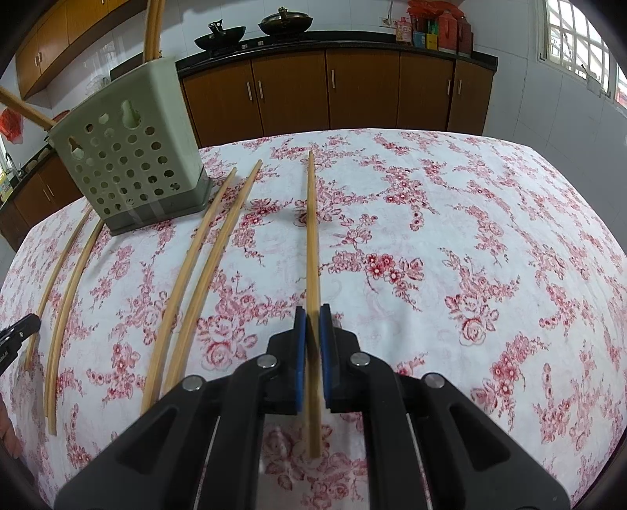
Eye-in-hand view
How much greater is the camera distance to the holder at (140, 150) than to the point at (353, 366)? Round it.
Approximately 7 centimetres.
Could you estimate how far the point at (309, 242) is from the camera? Round it.
The camera is 17 centimetres from the point at (309, 242).
Depth reading at the point at (167, 108)? Round it.
I'd estimate 13 centimetres.
what is distance of the point at (328, 97) to the camera
Round it.
The depth is 110 centimetres.
distance from camera to the point at (309, 115)? Round it.
The point at (309, 115) sits about 118 centimetres away.
